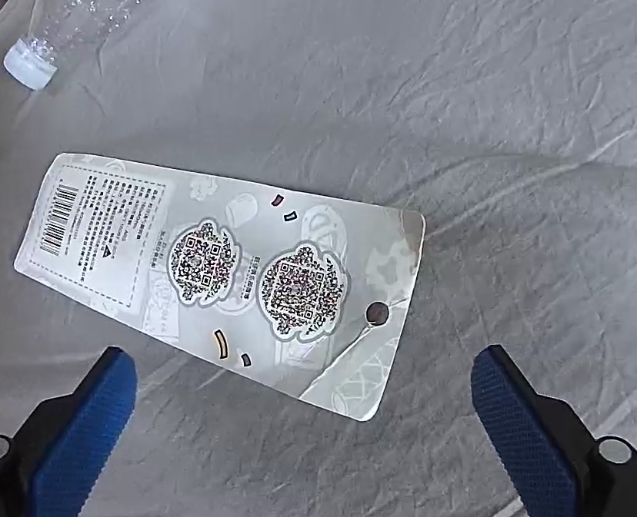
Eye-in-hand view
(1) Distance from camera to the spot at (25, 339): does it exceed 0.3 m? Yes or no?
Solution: No
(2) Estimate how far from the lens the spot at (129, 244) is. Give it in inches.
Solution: 7.6 in
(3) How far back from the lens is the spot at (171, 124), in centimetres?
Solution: 20.3 cm
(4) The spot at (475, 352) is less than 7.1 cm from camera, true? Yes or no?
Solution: No
